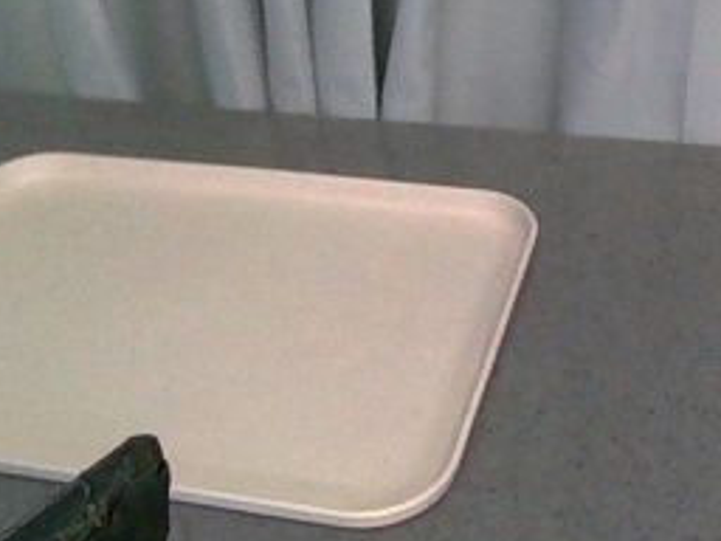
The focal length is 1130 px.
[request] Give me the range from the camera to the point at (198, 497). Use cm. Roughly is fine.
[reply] about 44 centimetres
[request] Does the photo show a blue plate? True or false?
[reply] false
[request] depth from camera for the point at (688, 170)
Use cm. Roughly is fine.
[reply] about 62 centimetres
